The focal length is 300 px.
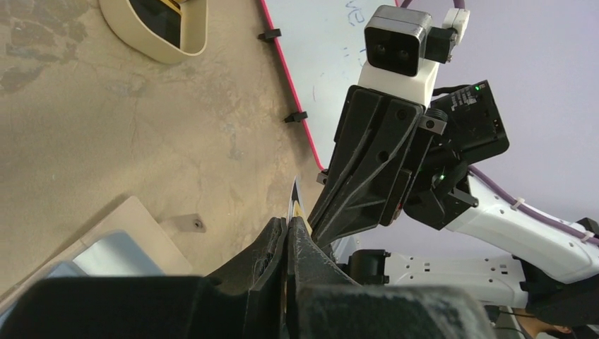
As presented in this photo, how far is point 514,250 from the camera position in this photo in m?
0.360

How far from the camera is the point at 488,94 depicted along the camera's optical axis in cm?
26.3

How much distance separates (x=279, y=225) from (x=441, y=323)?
0.324 feet

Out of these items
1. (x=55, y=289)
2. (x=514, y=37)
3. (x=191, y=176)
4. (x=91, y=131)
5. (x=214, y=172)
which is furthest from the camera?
(x=514, y=37)

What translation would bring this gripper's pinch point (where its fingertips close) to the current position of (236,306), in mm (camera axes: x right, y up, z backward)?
(-2, 6, 106)

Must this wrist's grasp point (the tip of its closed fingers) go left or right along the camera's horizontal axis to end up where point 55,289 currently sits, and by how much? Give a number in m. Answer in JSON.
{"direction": "left", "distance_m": 0.018}

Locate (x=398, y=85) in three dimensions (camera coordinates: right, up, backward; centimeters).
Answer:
(7.3, 6.7, -23.2)

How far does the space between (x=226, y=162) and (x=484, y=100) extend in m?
0.312

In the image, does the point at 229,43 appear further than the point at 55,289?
Yes

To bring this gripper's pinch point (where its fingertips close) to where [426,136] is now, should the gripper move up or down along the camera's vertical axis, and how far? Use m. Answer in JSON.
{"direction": "up", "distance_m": 0.052}

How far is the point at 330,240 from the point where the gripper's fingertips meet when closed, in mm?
74

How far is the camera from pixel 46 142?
9.16 inches

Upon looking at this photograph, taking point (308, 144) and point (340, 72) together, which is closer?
point (340, 72)

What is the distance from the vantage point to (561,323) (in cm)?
38.8

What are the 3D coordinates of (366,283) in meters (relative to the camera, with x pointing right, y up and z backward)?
(0.104, -0.184, -0.503)

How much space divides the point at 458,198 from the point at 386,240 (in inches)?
21.33

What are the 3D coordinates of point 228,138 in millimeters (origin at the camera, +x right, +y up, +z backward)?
(-107, 49, -430)

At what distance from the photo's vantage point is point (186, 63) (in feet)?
1.234

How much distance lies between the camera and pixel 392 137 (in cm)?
21.6

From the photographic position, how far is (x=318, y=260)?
0.293 feet

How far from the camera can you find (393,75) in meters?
0.233

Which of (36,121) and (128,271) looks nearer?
(36,121)

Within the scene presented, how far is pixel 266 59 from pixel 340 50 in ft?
0.492

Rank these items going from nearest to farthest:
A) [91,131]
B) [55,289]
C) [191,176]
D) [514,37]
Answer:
[55,289] → [91,131] → [191,176] → [514,37]

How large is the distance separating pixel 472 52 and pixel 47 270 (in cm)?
73.6

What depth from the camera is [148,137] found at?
315 millimetres

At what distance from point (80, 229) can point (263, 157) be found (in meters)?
0.291
